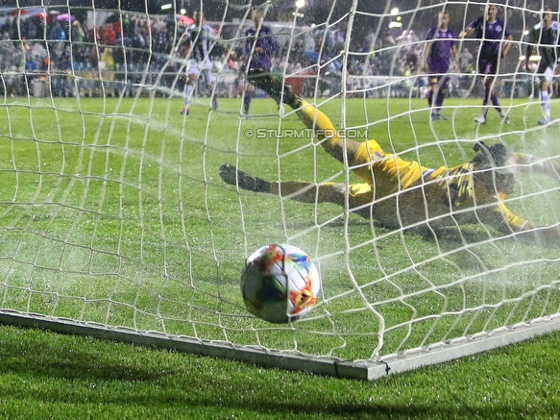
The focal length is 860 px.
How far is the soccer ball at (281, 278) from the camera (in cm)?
284.9
